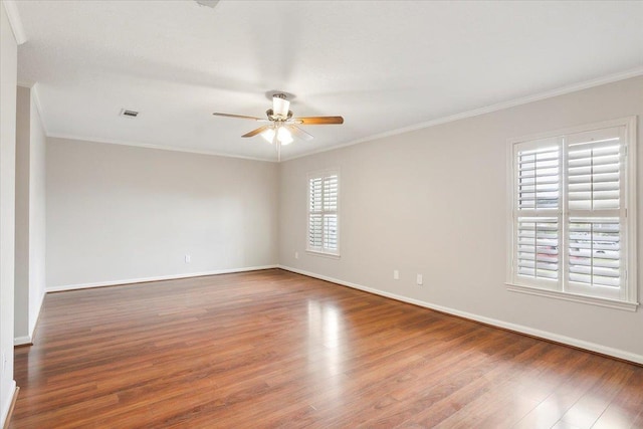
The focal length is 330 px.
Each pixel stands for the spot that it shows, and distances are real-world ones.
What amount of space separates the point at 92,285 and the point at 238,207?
285cm

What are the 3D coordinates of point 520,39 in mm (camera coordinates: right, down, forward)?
(1413, -1238, 2363)

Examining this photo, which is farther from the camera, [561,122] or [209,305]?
[209,305]

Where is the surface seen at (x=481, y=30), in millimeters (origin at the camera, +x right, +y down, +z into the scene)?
(1083, -1243, 2256)

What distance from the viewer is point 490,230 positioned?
3768 mm

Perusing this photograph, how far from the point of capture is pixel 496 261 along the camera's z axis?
372 cm

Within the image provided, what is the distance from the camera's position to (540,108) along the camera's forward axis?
3396 mm

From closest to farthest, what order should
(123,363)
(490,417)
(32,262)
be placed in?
(490,417), (123,363), (32,262)

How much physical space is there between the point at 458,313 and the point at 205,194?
4956 millimetres

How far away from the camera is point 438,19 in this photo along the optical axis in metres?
2.13

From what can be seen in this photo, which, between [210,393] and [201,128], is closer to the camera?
[210,393]

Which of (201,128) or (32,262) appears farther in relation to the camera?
(201,128)

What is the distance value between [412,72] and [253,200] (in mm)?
4942

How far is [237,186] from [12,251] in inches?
188

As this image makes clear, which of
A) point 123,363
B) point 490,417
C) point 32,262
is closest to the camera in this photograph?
point 490,417

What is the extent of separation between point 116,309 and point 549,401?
467cm

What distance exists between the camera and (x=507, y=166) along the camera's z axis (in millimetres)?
3605

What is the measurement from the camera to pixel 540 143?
3369 millimetres

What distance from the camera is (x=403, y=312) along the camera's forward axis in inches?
167

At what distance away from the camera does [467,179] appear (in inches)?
158

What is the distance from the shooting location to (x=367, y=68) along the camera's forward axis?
9.32 ft

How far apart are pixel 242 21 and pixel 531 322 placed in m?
3.78

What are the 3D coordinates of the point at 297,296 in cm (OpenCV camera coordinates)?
(-36, 125, 505)
